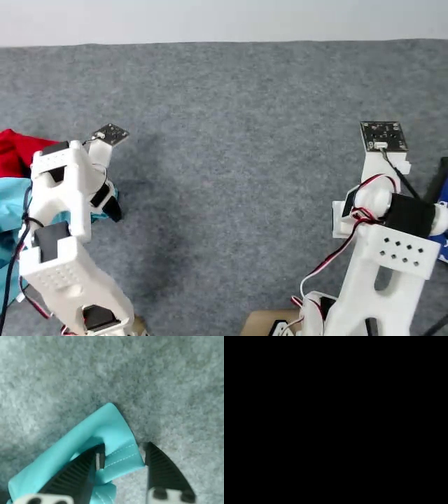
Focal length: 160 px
The spot at (165, 445) and the spot at (68, 367): which one is nearer to the camera?
The spot at (68, 367).

The spot at (132, 462) and the spot at (87, 496): which one is nearer to the camera?
The spot at (87, 496).

Let me check the distance from the spot at (165, 445) to the teal shirt at (105, 431). Roughly is fine.
About 5 cm.

What distance is the spot at (137, 449) from the camera at? Roughly is fine.
About 12 cm.

Please compute the straight-line distance between the spot at (97, 378) and the spot at (68, 367). Roughly is fine.
About 2 cm.

How far apart are the spot at (132, 462) and the spot at (176, 405) in real space, point to point? Roughly is fine.
About 5 cm.

The teal shirt at (105, 431) — depth? Roughly is fine.
About 11 cm.

Guess how far the spot at (97, 378) is from the lens. Roughly is fine.
About 10 cm.

